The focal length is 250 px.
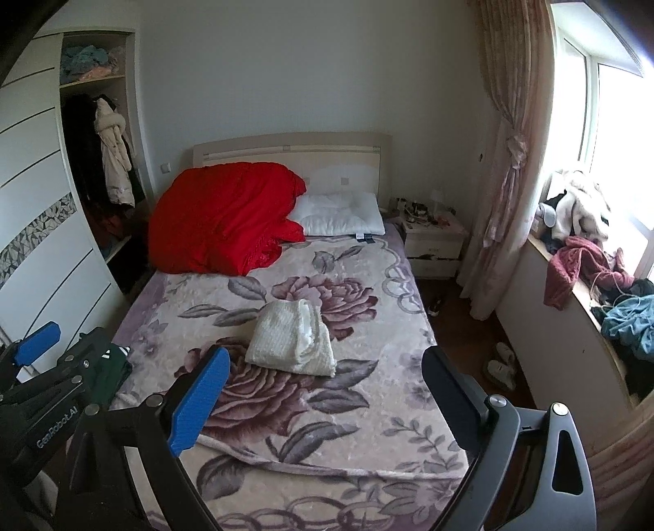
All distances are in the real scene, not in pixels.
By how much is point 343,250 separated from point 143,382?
1.36 m

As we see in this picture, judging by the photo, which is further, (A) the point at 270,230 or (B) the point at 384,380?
(A) the point at 270,230

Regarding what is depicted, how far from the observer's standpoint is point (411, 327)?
1101 mm

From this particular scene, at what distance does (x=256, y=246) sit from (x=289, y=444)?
1109 mm

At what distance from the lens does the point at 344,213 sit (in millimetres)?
1747

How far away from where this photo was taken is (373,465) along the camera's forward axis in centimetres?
61.5

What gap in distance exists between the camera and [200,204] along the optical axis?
4.630 feet

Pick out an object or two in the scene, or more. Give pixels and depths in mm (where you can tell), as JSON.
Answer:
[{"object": "window sill", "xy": [581, 293]}, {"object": "red quilt", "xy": [222, 218], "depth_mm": 1392}, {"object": "nightstand", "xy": [433, 241]}, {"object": "folded white knit garment", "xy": [292, 340]}, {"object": "floral blanket", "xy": [348, 392], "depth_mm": 842}]

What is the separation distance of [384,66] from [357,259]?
142.7 centimetres

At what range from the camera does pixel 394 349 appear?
100.1cm

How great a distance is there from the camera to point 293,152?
64.86 inches

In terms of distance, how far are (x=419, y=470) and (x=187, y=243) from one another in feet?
5.12

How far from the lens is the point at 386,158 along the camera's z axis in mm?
1692

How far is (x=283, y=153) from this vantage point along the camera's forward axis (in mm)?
1648

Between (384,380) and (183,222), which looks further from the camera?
(183,222)

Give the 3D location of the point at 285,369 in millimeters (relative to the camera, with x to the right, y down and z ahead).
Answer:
(-155, 346, 910)

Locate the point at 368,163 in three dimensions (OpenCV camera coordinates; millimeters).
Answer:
(319, -855, 1709)
